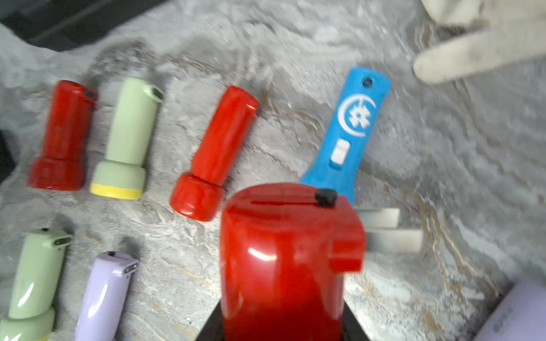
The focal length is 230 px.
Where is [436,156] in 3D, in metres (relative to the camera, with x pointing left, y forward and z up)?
(-0.144, 0.193, 0.012)

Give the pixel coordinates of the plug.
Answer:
(394, 241)

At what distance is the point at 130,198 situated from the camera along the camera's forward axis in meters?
0.254

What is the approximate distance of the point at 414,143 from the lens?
0.199 m

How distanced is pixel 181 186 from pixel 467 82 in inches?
10.63

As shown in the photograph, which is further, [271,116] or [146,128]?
[146,128]

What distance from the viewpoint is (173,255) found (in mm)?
253

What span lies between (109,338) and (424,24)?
1.406 ft

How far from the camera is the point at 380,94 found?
0.185 meters

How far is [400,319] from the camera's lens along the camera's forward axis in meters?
0.188

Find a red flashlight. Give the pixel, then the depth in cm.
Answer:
(284,266), 5.9 cm

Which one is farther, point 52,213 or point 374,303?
point 52,213

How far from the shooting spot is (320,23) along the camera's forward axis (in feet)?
0.769

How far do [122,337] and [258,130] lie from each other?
10.36 inches

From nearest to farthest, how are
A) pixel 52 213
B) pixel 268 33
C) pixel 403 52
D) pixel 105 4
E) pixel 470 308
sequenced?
pixel 470 308, pixel 403 52, pixel 268 33, pixel 105 4, pixel 52 213

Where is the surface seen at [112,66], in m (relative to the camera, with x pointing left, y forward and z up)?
(0.206, 0.305, 0.125)

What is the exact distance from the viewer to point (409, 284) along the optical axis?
0.189m

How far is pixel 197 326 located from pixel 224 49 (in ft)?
0.916

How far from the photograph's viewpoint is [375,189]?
204mm
